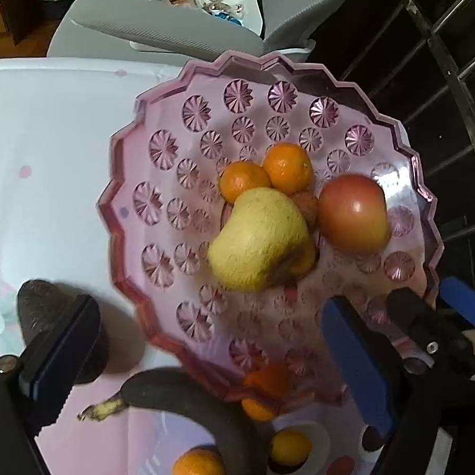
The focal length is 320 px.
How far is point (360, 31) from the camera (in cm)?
61.5
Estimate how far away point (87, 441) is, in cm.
18.9
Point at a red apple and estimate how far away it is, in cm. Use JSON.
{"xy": [354, 212], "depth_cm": 22.1}
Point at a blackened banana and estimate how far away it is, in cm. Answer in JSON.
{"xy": [209, 418], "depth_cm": 19.1}
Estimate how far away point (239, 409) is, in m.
0.20
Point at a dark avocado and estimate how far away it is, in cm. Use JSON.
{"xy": [44, 303], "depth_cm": 17.8}
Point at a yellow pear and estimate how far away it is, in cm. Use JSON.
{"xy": [259, 239], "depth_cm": 19.0}
